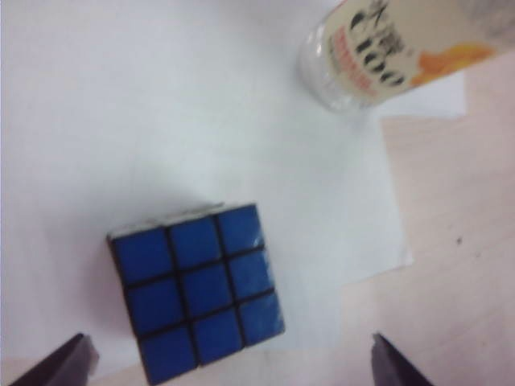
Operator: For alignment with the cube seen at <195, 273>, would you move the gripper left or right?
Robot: Left
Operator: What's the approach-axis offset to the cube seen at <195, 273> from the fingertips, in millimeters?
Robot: 42 mm
